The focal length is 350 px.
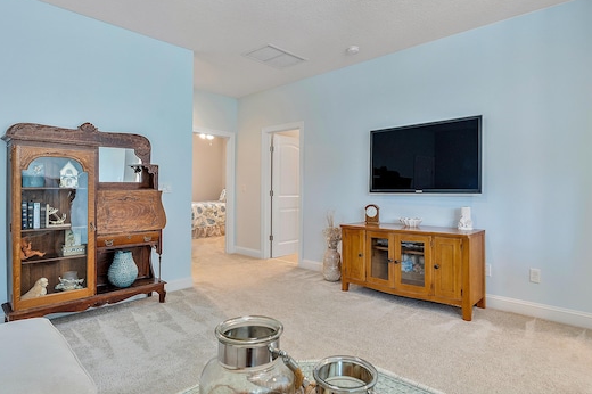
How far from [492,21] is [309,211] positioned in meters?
2.95

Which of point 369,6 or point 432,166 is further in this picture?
point 432,166

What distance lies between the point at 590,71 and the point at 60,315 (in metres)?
4.77

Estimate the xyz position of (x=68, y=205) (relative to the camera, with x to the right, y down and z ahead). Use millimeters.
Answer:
(-1903, 69, 3012)

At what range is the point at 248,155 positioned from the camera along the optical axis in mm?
5647

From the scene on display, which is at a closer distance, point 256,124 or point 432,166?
point 432,166

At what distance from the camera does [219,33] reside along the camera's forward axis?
3423 mm

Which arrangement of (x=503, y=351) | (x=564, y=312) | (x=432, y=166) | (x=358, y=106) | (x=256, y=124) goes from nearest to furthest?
1. (x=503, y=351)
2. (x=564, y=312)
3. (x=432, y=166)
4. (x=358, y=106)
5. (x=256, y=124)

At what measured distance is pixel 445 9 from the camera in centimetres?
285

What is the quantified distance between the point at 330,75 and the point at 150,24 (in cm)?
217

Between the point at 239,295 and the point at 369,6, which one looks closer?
the point at 369,6

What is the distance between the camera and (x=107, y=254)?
3.38 metres

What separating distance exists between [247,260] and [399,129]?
2.98 metres

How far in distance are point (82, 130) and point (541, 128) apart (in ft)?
12.9

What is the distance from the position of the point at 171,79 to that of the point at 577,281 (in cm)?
423

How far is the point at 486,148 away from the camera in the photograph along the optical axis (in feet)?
10.3

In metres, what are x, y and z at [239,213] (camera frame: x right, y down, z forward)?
(-0.93, 0.27, 5.82)

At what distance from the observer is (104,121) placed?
333 centimetres

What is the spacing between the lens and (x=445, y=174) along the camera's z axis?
10.9 feet

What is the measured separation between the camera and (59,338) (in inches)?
58.2

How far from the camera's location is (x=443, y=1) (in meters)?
2.72

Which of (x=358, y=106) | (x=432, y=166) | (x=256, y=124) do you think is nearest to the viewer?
(x=432, y=166)

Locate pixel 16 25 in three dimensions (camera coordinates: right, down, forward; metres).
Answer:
(-2.26, -1.39, 2.90)
